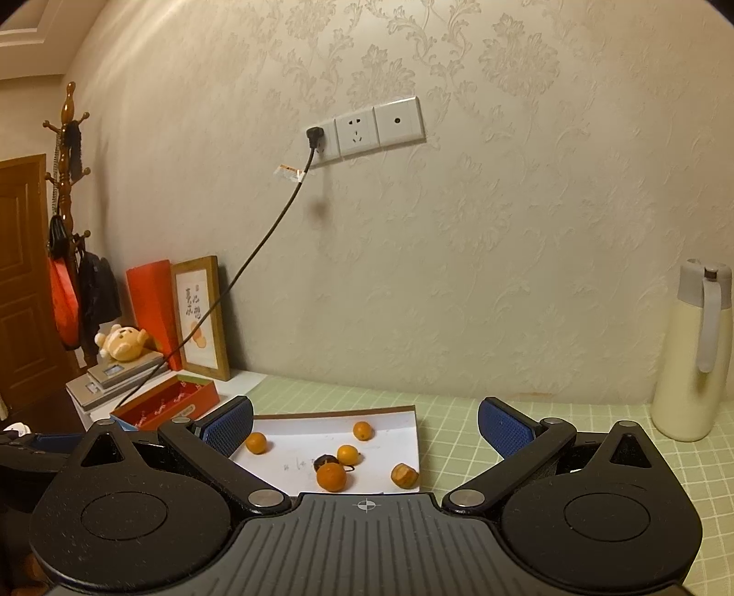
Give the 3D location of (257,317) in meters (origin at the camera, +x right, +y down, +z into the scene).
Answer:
(-0.288, 0.005, 0.876)

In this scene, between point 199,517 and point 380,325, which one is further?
point 380,325

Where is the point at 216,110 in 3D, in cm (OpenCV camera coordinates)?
(-40.5, -55.8, 74.2)

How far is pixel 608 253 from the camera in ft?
1.488

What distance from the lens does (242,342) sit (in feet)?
3.064

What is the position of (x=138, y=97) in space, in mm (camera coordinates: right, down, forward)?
(-892, -856, 913)

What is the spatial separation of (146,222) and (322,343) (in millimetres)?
861

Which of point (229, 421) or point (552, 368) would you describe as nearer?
point (229, 421)

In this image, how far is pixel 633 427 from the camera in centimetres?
7.1

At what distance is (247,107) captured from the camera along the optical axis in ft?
2.272

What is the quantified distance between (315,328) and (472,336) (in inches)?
14.19

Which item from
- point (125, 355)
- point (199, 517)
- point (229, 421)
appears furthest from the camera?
point (125, 355)

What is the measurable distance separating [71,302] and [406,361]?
1.252 m

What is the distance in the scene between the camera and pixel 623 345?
47.7cm

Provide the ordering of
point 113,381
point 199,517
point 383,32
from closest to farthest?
point 199,517, point 383,32, point 113,381

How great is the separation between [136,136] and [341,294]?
42.41 inches

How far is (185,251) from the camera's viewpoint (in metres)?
0.960

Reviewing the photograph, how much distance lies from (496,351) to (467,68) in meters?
0.519

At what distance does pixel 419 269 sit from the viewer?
62.9 centimetres

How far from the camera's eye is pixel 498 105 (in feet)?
1.525

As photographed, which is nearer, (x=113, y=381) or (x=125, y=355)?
(x=113, y=381)

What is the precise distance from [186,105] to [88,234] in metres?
0.867

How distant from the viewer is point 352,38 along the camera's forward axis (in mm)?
529
